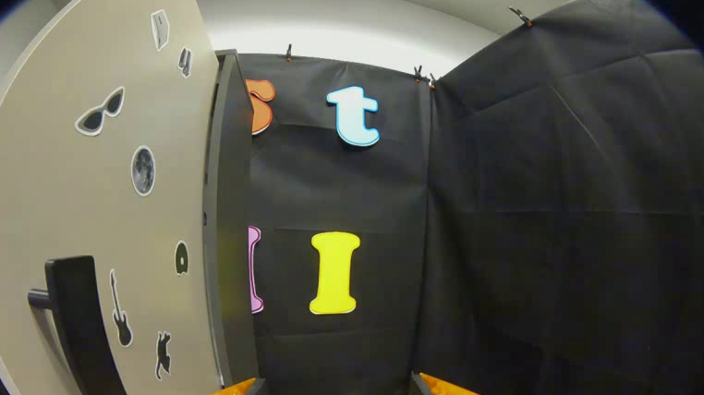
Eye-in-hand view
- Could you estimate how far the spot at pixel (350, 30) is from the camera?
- 120.3 cm
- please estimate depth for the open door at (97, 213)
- 14.2 cm
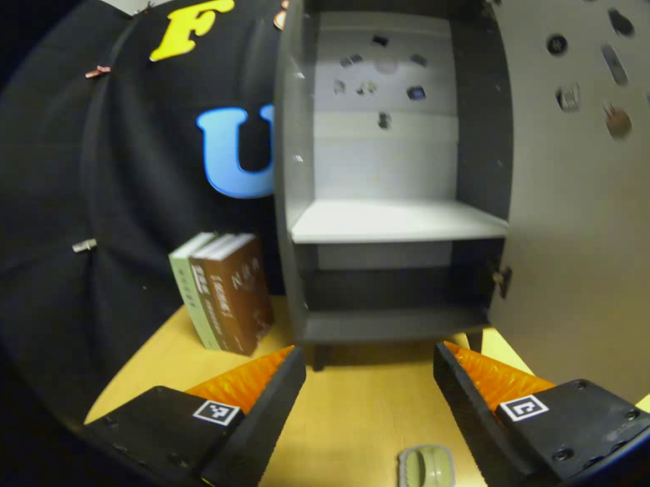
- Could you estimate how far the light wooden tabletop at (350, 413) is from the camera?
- 38.8 cm
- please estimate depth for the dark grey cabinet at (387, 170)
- 62.5 cm
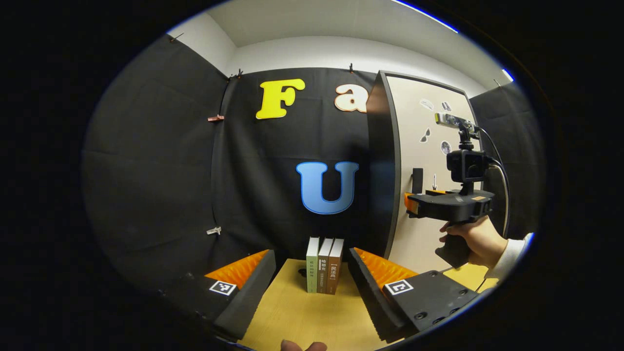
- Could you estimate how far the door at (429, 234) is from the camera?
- 36.9 cm
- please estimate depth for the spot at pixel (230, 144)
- 80.9 cm
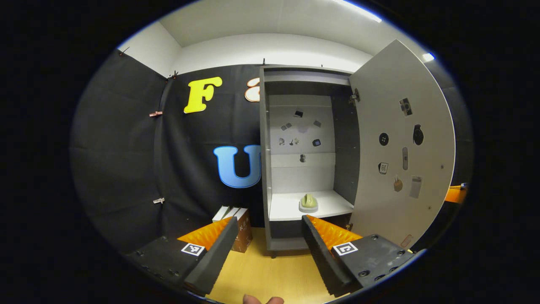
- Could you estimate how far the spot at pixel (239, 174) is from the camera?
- 88.8 cm
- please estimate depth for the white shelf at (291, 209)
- 52.9 cm
